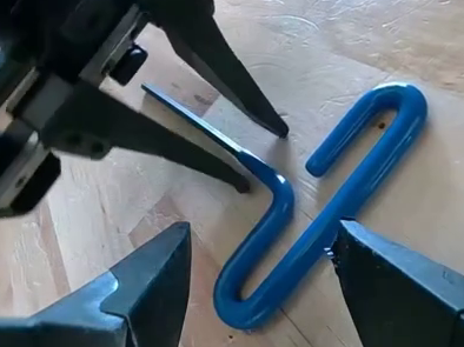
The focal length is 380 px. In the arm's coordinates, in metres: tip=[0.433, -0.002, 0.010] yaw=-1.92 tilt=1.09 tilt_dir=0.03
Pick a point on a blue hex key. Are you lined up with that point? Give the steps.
Blue hex key: at (244, 313)
Where the gripper would land if it went straight down: (296, 256)
Error right in the image ≈ -0.020 m
Error up in the image ≈ -0.015 m
Image right, in the arm's axes = (cos(yaw), sin(yaw)) = (cos(-1.92), sin(-1.92)) = (-0.342, -0.940)
Image up, in the arm's axes = (-sin(yaw), cos(yaw)) = (0.940, -0.342)
Move = error right × image right + error up × image up = -0.020 × (-0.342, -0.940) + (-0.015) × (0.940, -0.342) = (-0.007, 0.024) m
Goal = tip + move = (0.433, -0.002) + (-0.007, 0.024) = (0.426, 0.022) m
Length of the move = √((-0.007)² + 0.024²) = 0.025 m
Lined up (within 0.02 m)? 0.025 ≥ 0.02, so no
